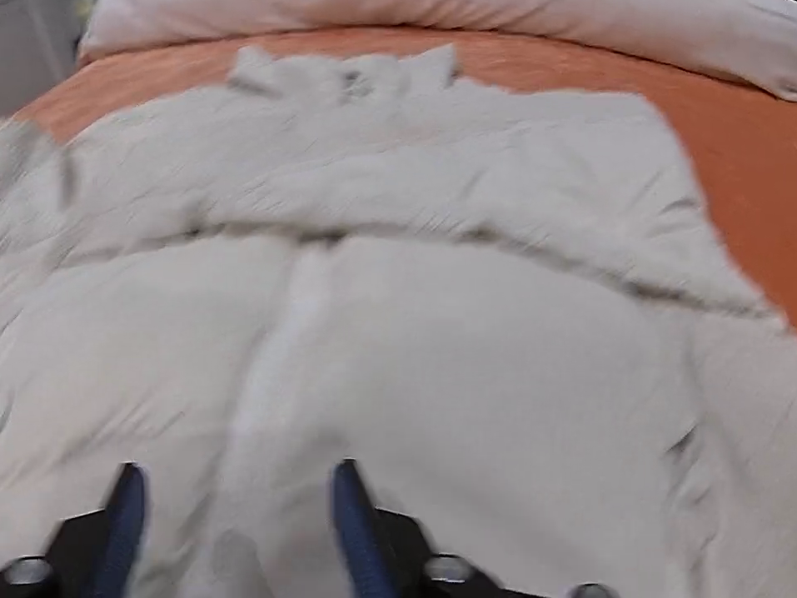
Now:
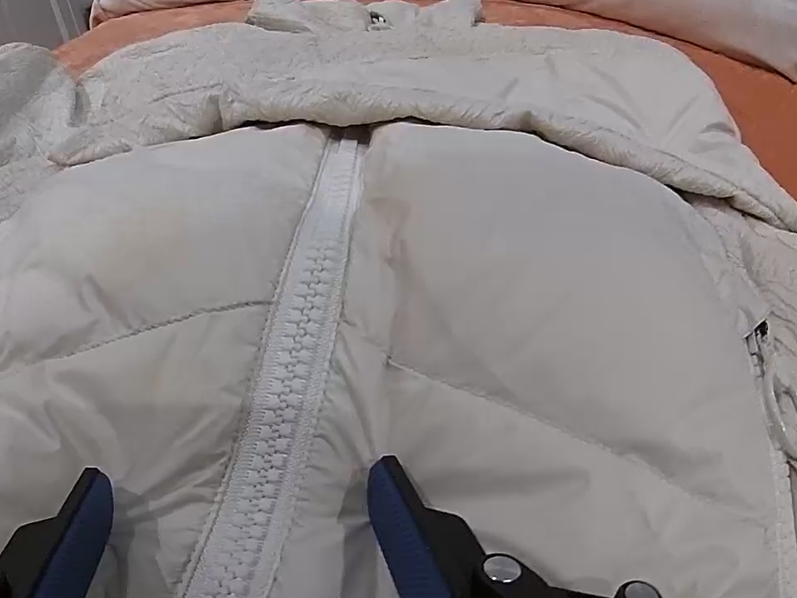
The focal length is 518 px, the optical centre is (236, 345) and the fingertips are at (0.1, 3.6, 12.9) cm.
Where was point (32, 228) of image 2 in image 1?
[34, 338]
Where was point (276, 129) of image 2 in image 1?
[249, 238]
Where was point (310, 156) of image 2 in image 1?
[279, 267]
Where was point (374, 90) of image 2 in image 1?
[341, 203]
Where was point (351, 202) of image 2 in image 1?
[313, 318]
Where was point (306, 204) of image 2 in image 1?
[273, 320]
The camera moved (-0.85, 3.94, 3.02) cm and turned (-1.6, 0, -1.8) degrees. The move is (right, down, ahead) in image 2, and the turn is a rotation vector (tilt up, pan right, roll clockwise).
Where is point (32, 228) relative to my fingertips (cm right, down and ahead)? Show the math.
Same point in image 1: (34, 338)
Lens distortion: too large to triangulate
Depth by eye ≈ 19.6 cm
Right of the camera ≈ -8.4 cm
Down from the camera ≈ -4.8 cm
Offset = (right, down, depth) - fingertips = (-8.4, -4.8, 19.6) - (0.1, 3.6, 12.9) = (-8.5, -8.4, 6.7) cm
Between the fingers? no
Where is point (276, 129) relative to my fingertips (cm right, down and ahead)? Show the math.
Same point in image 1: (249, 238)
Lens distortion: too large to triangulate
Depth by eye ≈ 22.6 cm
Right of the camera ≈ 1.8 cm
Down from the camera ≈ -10.1 cm
Offset = (right, down, depth) - fingertips = (1.8, -10.1, 22.6) - (0.1, 3.6, 12.9) = (1.7, -13.7, 9.7) cm
Between the fingers? no
